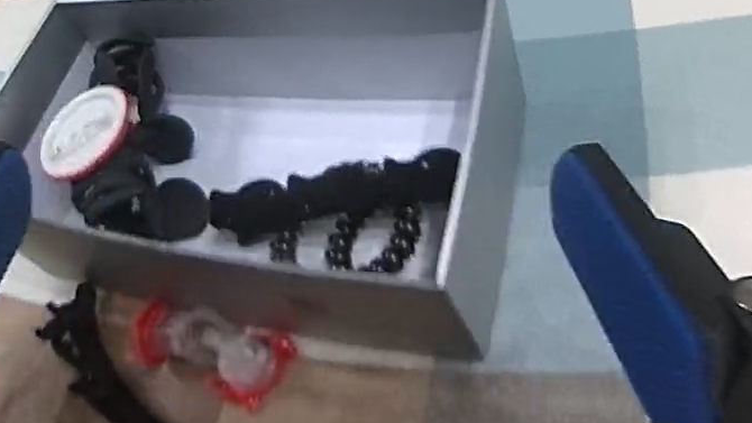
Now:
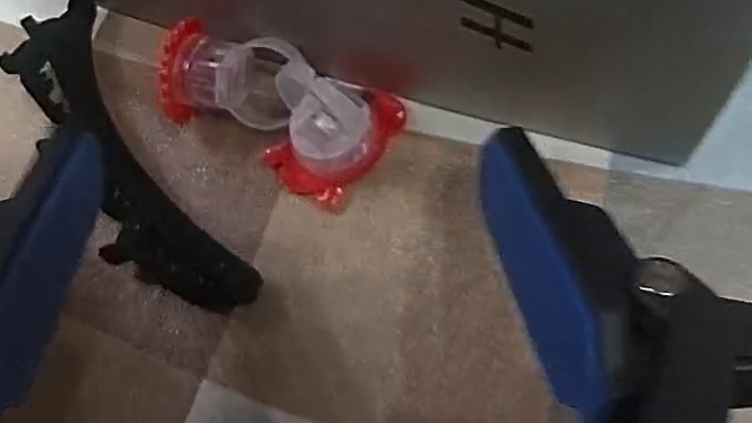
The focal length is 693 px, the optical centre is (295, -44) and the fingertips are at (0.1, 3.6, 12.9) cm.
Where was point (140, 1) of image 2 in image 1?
[122, 288]
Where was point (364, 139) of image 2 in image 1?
[268, 368]
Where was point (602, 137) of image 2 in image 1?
[420, 351]
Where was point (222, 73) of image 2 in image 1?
[175, 335]
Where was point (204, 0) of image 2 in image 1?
[160, 289]
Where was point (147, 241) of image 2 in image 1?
out of view
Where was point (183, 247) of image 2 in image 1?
out of view
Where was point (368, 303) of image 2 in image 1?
out of view
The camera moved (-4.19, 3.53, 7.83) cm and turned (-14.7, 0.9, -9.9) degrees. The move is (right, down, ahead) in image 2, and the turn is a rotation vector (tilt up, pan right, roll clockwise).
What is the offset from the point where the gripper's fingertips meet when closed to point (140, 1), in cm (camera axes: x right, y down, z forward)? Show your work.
In image 1: (122, 288)
Lens distortion: too large to triangulate
Estimated depth ≈ 16.2 cm
Right of the camera = (x − centre x) × depth / focal length = (140 − 295) × 16.2 / 693 = -3.6 cm
Down from the camera = (y − centre y) × depth / focal length = (1 − (-44)) × 16.2 / 693 = 1.1 cm
From the fingertips = (right, down, depth) − fingertips = (-3.6, 1.1, 16.2) − (0.1, 3.6, 12.9) = (-3.7, -2.5, 3.3) cm
If I closed now, would that point be between the fingertips? no
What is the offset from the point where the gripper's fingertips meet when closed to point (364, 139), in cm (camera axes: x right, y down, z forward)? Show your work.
In image 1: (268, 368)
Lens distortion: too large to triangulate
Estimated depth ≈ 13.0 cm
Right of the camera = (x − centre x) × depth / focal length = (364 − 295) × 13.0 / 693 = 1.3 cm
Down from the camera = (y − centre y) × depth / focal length = (139 − (-44)) × 13.0 / 693 = 3.4 cm
From the fingertips = (right, down, depth) − fingertips = (1.3, 3.4, 13.0) − (0.1, 3.6, 12.9) = (1.2, -0.2, 0.1) cm
If I closed now, would that point be between the fingertips? yes
